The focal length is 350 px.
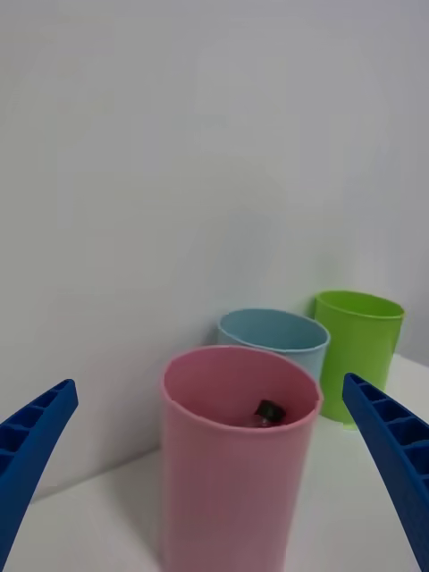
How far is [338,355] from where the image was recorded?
25.41 inches

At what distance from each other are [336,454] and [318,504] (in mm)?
119

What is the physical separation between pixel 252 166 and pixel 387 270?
0.52 metres

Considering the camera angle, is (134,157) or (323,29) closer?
(134,157)

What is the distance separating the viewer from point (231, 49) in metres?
0.44

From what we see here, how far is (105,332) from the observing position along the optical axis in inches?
17.54

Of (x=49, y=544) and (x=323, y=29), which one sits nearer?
(x=49, y=544)

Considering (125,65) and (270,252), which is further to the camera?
(270,252)

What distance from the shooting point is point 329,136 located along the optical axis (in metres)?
0.60

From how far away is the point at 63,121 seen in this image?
0.35m

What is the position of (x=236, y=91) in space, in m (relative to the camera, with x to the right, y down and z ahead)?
(0.031, -0.261, 0.464)

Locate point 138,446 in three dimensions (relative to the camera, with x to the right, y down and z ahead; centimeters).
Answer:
(-11.3, 24.2, 53.3)

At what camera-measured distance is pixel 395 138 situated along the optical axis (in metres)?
0.72

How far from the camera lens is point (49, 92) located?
33.6 centimetres

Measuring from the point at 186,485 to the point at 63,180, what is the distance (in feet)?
1.07

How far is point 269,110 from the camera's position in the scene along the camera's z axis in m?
0.51

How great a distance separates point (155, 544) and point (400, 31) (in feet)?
2.98

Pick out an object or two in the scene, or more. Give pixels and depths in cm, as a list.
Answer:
- PET bottle (265, 413): 41.6 cm
